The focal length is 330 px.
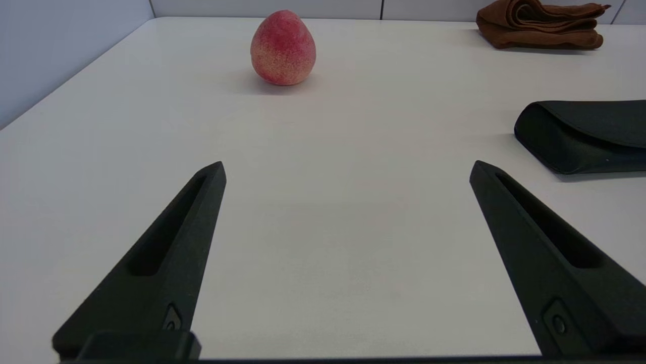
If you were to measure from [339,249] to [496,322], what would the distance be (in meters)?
0.10

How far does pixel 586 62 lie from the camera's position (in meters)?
0.46

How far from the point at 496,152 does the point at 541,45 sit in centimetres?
30.5

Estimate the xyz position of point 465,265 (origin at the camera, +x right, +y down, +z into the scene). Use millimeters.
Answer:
(87, 50, 207)

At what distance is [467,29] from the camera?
1.820 feet

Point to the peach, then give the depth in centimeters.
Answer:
[283, 47], 34.3 centimeters

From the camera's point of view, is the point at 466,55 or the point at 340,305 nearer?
the point at 340,305

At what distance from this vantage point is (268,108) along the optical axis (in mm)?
350

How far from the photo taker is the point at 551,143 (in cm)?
28.1

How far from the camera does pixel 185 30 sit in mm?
546

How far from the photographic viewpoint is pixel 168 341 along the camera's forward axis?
0.06 metres

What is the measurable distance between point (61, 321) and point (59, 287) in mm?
25

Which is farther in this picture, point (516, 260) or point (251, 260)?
point (251, 260)

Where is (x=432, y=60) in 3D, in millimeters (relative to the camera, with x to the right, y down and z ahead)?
(146, -174, 451)

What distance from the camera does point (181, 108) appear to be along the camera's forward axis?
1.146 ft

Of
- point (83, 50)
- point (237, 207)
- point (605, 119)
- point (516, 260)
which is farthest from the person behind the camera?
point (83, 50)

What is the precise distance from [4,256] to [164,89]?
23.7 centimetres

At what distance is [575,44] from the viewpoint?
474 mm
